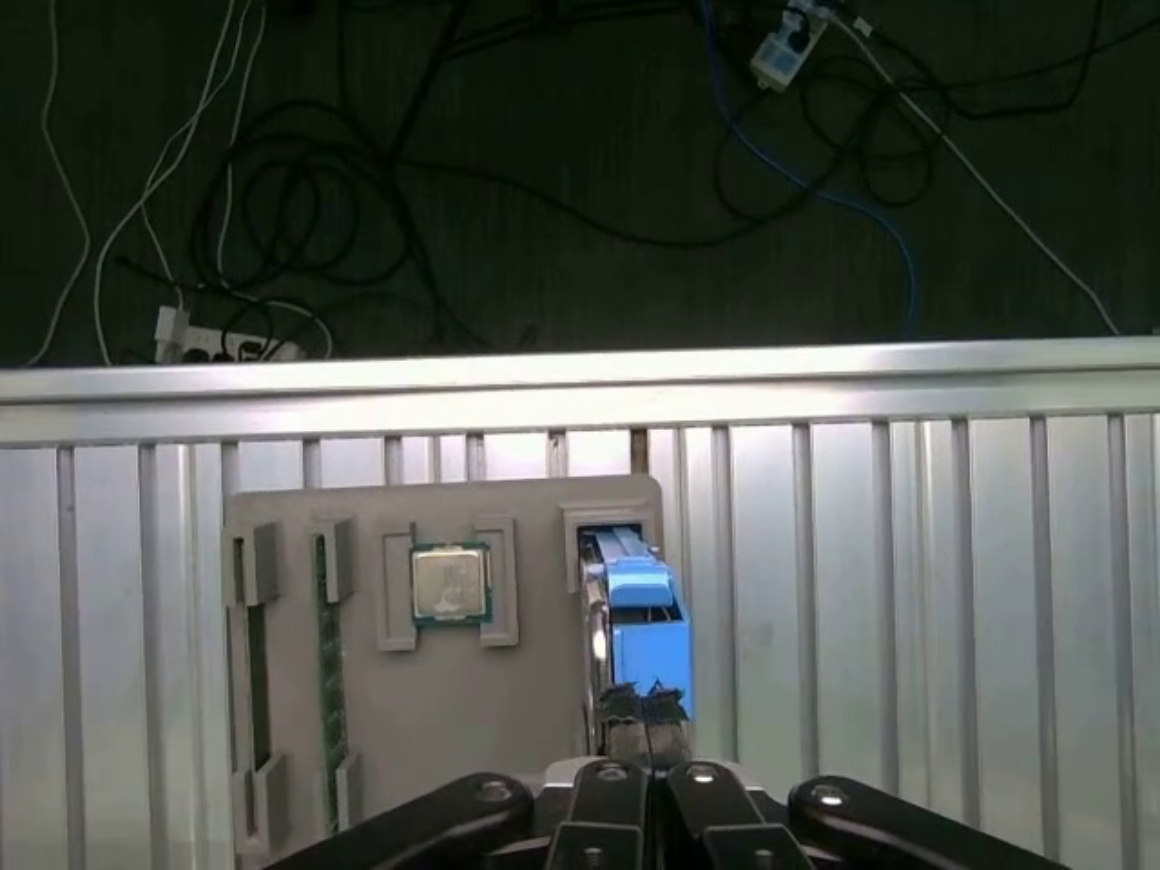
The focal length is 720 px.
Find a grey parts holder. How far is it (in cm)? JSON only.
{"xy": [359, 705], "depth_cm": 33.4}
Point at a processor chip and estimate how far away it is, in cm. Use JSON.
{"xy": [448, 571], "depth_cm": 32.3}
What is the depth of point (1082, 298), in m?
1.175
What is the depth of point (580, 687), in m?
0.336
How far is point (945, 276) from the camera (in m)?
1.169
